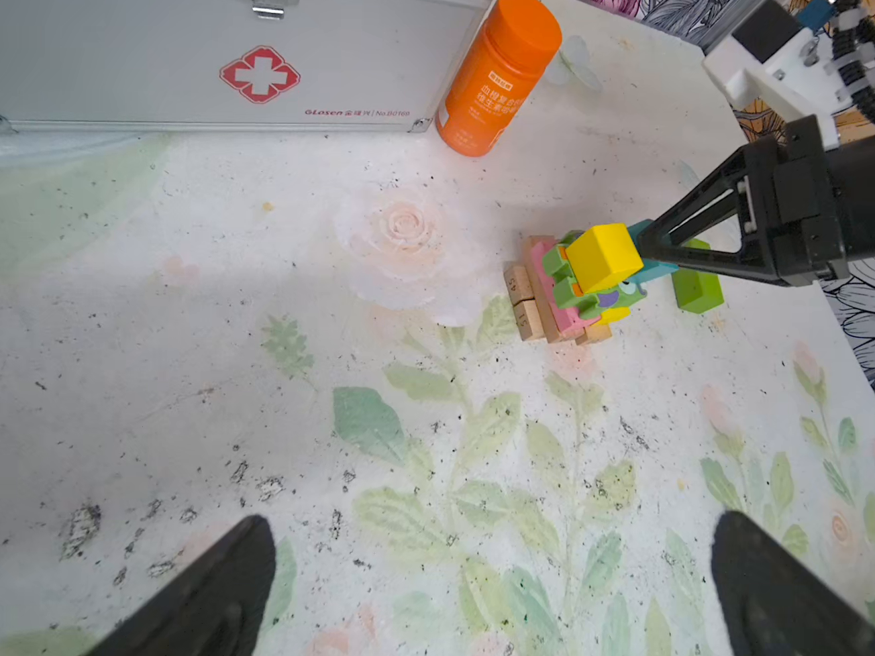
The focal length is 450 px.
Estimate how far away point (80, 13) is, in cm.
19.3
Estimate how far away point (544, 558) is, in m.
0.275
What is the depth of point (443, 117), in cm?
36.2
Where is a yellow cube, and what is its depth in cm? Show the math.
Location: (604, 256)
Opposite edges: (573, 271), (633, 242)
Apparent size = √((633 − 573)² + (271 − 242)²) = 67 px
Actual size ≈ 4.0 cm
Depth = focal length × actual size / apparent size = 450 × 4.0 / 67 = 26.9 cm
